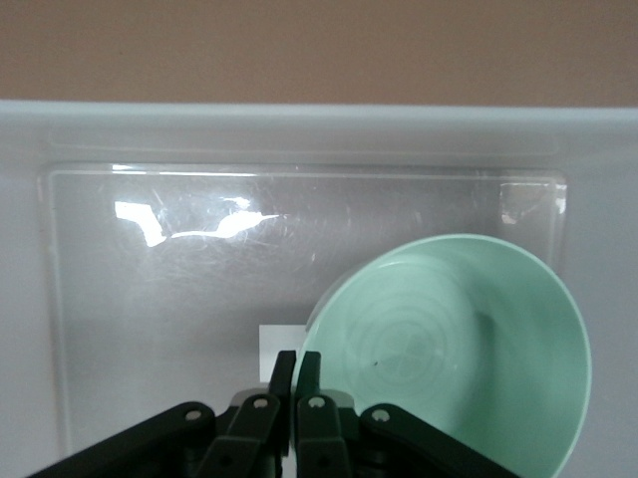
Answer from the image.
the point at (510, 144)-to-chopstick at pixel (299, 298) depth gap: No chopstick visible.
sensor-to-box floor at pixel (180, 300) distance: 22.5 centimeters.
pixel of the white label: (267, 347)
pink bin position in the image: No pink bin visible.
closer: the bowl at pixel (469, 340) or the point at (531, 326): The point at (531, 326).
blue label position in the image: No blue label in view.
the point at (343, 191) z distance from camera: 22.0 centimeters.
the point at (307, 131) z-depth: 14.5 centimeters.
